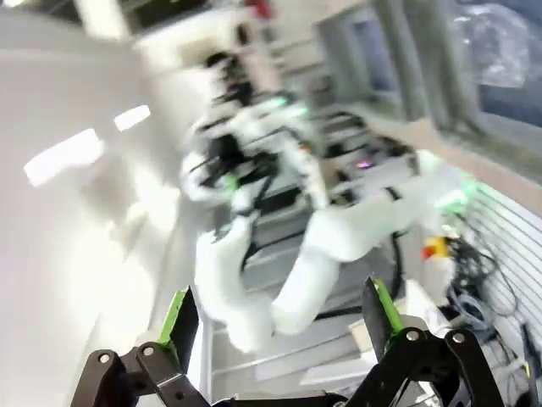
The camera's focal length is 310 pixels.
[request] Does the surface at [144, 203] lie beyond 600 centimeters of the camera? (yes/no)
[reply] No.
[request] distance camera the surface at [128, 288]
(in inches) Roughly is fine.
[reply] About 91 inches.
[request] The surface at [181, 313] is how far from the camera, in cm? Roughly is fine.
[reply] About 12 centimeters.
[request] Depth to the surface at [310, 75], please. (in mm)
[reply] About 2007 millimeters.
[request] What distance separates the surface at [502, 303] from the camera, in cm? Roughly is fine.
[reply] About 61 centimeters.
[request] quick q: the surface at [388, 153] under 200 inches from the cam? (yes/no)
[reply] Yes.
